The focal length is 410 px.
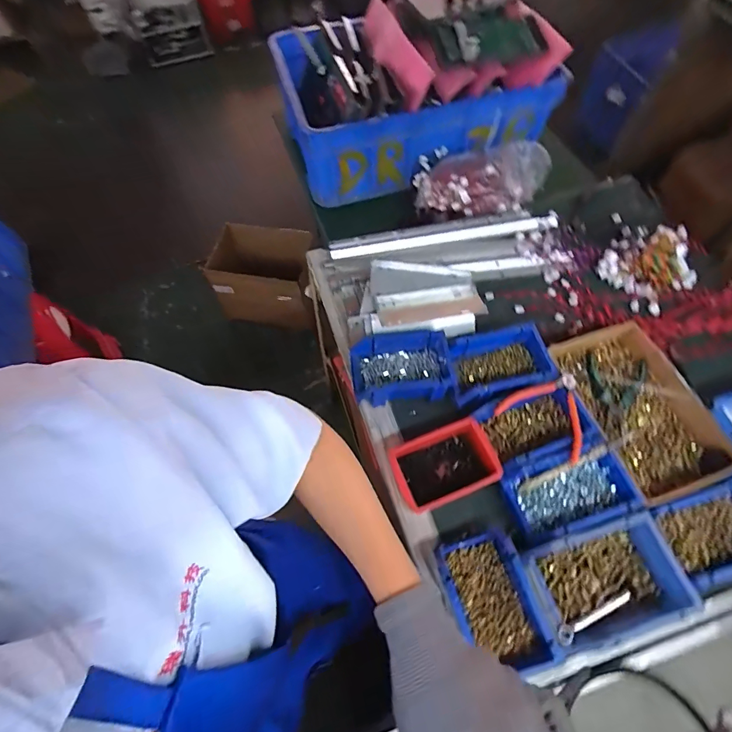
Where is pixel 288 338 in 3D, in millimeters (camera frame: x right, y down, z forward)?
(-300, -105, 1573)

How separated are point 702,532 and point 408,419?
17.20 inches

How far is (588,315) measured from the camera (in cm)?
79.1

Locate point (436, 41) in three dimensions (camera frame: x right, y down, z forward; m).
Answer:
(0.162, -0.744, 0.936)

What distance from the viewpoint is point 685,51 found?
1549 millimetres

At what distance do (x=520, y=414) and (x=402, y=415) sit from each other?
7.45 inches

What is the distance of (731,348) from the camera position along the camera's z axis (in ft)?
2.401

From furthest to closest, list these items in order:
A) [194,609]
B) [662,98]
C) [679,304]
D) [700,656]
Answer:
[662,98]
[679,304]
[700,656]
[194,609]

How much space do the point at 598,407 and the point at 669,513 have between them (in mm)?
176

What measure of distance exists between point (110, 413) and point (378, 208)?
0.957 metres

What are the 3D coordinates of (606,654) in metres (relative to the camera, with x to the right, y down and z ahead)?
(0.324, 0.389, 0.551)

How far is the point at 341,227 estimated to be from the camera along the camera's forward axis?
107.5cm

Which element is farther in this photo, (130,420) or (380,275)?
(380,275)

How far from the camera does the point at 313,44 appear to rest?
100.6cm

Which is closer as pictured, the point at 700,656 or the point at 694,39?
the point at 700,656

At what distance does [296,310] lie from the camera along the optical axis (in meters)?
1.498

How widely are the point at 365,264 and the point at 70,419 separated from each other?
0.676 metres

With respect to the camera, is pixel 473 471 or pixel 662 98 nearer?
pixel 473 471

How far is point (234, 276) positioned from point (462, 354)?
1049 mm

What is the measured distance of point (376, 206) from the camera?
1035mm

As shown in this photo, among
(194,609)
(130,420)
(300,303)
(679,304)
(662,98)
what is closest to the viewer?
(130,420)

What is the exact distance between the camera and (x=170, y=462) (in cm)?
21.6

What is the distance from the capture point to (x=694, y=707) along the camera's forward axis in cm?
52.0
